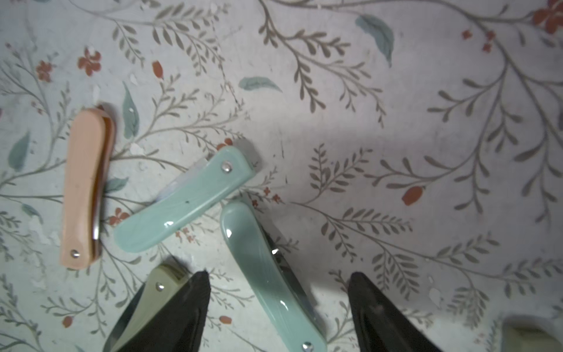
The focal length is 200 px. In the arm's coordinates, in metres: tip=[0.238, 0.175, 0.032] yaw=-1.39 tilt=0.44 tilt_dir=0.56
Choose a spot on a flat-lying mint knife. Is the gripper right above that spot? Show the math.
Flat-lying mint knife: pixel (265, 268)
Spot straight below the gripper: (286, 261)
Gap right in the image ≈ -0.010 m
Gap up in the image ≈ 0.001 m
Image right, in the arm's axes = (cos(yaw), sin(yaw)) = (cos(-1.39), sin(-1.39)) = (0.180, -0.984)
Image up, in the arm's axes = (-sin(yaw), cos(yaw)) = (0.984, 0.180)
Move = gap right × image right + gap up × image up = -0.010 × (0.180, -0.984) + 0.001 × (0.984, 0.180) = (-0.001, 0.010) m
Goal = tip + move = (0.238, 0.175) + (-0.001, 0.010) = (0.237, 0.185) m
Distance to move = √((-0.001)² + 0.010²) = 0.010 m
Lined up (within 0.02 m)? 0.010 < 0.02, so yes
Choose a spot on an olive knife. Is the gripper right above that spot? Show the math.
Olive knife: pixel (155, 292)
Spot straight below the gripper: (286, 261)
Gap right in the image ≈ -0.080 m
Gap up in the image ≈ -0.022 m
Image right, in the arm's axes = (cos(yaw), sin(yaw)) = (cos(-1.39), sin(-1.39)) = (0.180, -0.984)
Image up, in the arm's axes = (-sin(yaw), cos(yaw)) = (0.984, 0.180)
Move = gap right × image right + gap up × image up = -0.080 × (0.180, -0.984) + (-0.022) × (0.984, 0.180) = (-0.036, 0.075) m
Goal = tip + move = (0.238, 0.175) + (-0.036, 0.075) = (0.202, 0.250) m
Distance to move = √((-0.036)² + 0.075²) = 0.083 m
Lined up (within 0.02 m)? 0.083 ≥ 0.02, so no
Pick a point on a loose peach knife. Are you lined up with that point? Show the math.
Loose peach knife: pixel (83, 188)
Spot straight below the gripper: (286, 261)
Gap right in the image ≈ -0.127 m
Gap up in the image ≈ 0.038 m
Image right, in the arm's axes = (cos(yaw), sin(yaw)) = (cos(-1.39), sin(-1.39)) = (0.180, -0.984)
Image up, in the arm's axes = (-sin(yaw), cos(yaw)) = (0.984, 0.180)
Move = gap right × image right + gap up × image up = -0.127 × (0.180, -0.984) + 0.038 × (0.984, 0.180) = (0.015, 0.132) m
Goal = tip + move = (0.238, 0.175) + (0.015, 0.132) = (0.253, 0.307) m
Distance to move = √(0.015² + 0.132²) = 0.133 m
Lined up (within 0.02 m)? 0.133 ≥ 0.02, so no
